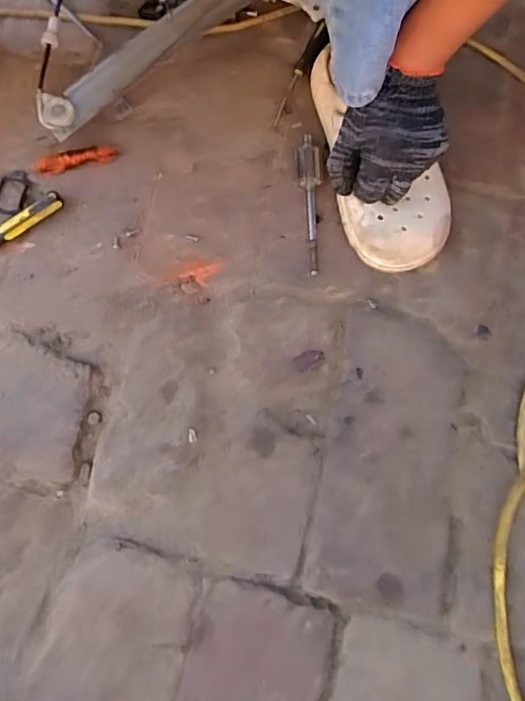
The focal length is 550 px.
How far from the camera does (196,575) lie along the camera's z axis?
0.529m

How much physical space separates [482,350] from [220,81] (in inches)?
15.46

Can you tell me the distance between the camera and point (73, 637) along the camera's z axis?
528 millimetres

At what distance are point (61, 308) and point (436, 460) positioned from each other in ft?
1.218

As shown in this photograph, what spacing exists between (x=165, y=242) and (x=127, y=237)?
4.0 cm

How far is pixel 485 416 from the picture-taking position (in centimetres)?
52.6

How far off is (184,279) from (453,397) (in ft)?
0.902

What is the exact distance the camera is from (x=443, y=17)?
0.350 m

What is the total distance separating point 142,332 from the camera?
0.547 metres

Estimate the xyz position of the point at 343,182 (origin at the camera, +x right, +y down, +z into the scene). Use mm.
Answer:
(73, -154, 472)

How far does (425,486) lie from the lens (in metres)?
0.515

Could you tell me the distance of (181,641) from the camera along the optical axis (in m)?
0.527

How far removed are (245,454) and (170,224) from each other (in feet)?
0.753

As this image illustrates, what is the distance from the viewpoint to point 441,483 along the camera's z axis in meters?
0.515

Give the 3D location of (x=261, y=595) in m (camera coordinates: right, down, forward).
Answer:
(0.000, 0.184, 0.522)

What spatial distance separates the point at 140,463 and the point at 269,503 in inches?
4.59

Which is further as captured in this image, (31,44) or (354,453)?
(31,44)

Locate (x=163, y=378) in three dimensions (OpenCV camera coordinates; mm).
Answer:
(-91, 16, 538)

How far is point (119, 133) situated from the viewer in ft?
1.813
